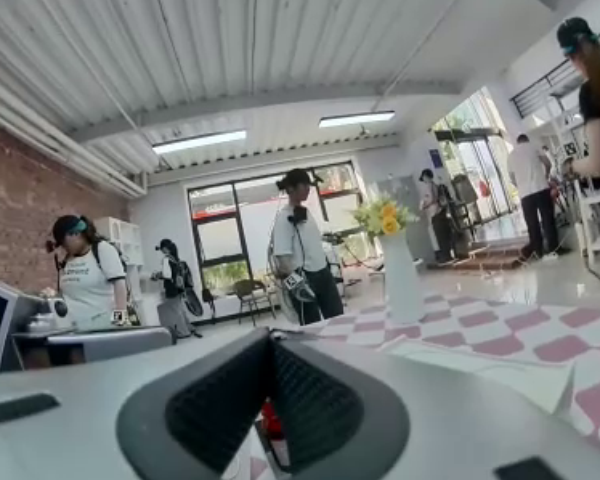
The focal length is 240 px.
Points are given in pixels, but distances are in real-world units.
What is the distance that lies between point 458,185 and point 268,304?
14.103 ft

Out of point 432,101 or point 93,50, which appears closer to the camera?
point 93,50

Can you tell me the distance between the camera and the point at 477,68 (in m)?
2.77

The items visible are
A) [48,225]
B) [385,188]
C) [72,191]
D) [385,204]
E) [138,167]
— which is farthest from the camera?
[385,188]

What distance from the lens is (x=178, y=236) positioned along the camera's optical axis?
12.886 feet

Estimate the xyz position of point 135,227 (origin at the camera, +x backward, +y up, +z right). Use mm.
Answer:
(-3578, 152, -2795)

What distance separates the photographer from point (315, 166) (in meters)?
4.33

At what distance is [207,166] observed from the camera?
13.298ft

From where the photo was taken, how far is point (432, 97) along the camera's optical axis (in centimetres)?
320.9

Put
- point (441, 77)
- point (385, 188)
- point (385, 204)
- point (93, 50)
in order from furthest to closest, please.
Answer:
point (385, 188)
point (441, 77)
point (93, 50)
point (385, 204)

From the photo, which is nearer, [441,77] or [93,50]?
[93,50]

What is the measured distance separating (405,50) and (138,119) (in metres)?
3.34

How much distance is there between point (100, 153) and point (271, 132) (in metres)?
2.75

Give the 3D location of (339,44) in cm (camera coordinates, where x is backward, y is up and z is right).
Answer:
(-205.2, 202.3, 47.3)

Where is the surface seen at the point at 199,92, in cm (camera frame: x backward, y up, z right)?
(-225.1, 164.9, -110.8)

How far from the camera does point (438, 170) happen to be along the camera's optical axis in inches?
183.15

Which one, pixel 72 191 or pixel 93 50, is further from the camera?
pixel 72 191

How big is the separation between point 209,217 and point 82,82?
283.3 cm

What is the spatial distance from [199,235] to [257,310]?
64.32 inches

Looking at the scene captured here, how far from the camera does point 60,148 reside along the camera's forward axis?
1780 mm

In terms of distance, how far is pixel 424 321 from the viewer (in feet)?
1.94

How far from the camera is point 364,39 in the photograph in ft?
6.67

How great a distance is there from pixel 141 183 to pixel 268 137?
8.154 ft
